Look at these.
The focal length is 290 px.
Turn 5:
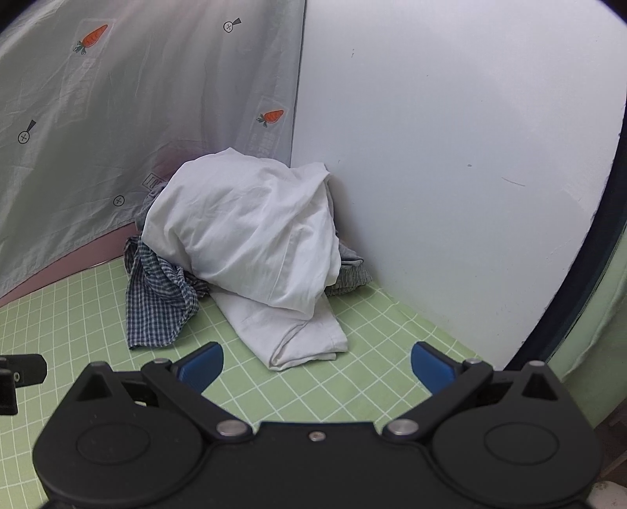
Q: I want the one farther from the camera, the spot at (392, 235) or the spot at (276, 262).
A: the spot at (392, 235)
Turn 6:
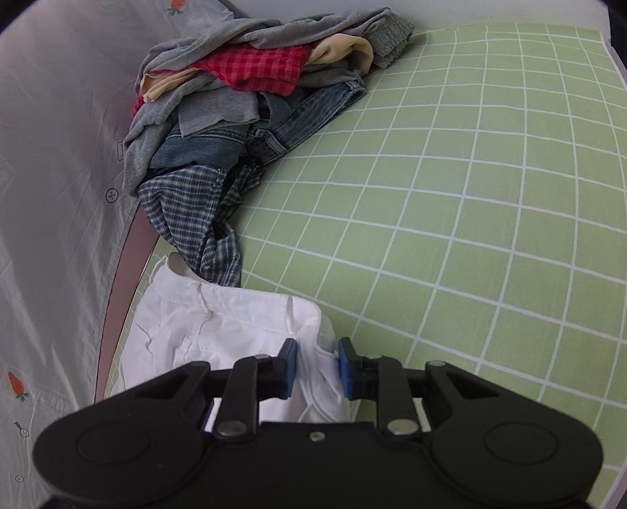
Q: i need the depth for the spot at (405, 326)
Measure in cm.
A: about 19.5 cm
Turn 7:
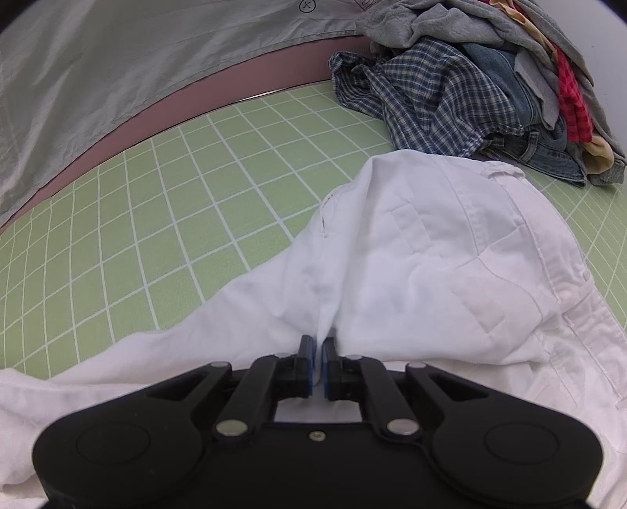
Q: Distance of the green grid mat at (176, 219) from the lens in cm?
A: about 22.6 cm
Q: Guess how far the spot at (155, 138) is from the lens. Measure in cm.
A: about 29.4 cm
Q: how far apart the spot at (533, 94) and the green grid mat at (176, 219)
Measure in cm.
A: about 38.2 cm
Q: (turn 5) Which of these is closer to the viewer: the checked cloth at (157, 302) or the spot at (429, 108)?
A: the spot at (429, 108)
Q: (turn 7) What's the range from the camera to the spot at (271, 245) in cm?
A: about 21.5 cm
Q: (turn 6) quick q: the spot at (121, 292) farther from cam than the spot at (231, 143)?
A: yes
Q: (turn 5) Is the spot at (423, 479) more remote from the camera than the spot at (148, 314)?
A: no
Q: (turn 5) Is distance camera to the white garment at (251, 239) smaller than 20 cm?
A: no
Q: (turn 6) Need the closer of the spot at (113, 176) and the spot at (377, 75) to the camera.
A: the spot at (377, 75)
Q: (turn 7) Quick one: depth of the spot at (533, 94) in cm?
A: about 20.7 cm
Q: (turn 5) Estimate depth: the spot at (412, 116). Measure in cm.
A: about 40.4 cm
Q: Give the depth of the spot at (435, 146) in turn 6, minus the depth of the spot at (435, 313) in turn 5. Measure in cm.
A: -25.2 cm
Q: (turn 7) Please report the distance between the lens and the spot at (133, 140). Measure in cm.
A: about 28.7 cm
